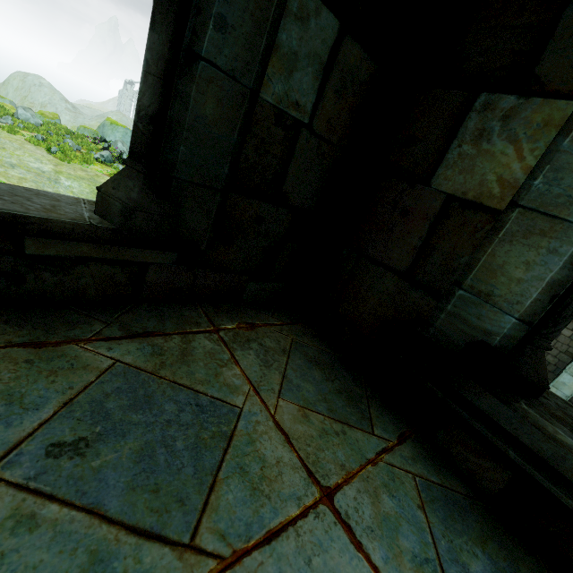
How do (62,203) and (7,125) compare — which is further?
(7,125)

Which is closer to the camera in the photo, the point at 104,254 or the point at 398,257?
the point at 104,254

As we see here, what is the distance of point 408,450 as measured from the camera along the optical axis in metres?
1.25

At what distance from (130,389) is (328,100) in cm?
155

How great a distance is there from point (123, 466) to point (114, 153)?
2862 centimetres

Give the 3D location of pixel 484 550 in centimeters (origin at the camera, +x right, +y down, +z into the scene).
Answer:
(67, 89, 97)

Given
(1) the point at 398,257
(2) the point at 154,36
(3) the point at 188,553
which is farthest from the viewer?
(1) the point at 398,257

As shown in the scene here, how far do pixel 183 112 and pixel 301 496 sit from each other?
1.41 metres

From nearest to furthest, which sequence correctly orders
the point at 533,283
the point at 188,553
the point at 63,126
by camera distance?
the point at 188,553 → the point at 533,283 → the point at 63,126

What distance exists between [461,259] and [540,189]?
14.3 inches

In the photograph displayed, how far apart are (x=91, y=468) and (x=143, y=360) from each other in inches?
16.6

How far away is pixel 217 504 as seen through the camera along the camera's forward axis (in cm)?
79

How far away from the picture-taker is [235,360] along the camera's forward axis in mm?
1328

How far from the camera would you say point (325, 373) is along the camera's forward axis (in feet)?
4.94

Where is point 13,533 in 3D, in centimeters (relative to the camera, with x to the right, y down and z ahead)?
(-57, 51, 60)

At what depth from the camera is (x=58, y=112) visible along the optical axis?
2213 inches

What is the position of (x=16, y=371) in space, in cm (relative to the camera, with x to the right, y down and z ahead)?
(-84, 26, 90)

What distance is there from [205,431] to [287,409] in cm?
36

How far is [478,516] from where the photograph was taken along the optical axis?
1.08 m

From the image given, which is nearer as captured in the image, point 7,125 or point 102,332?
point 102,332

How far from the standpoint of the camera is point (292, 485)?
0.91 metres

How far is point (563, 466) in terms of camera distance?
97cm

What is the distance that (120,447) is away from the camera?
32.3 inches
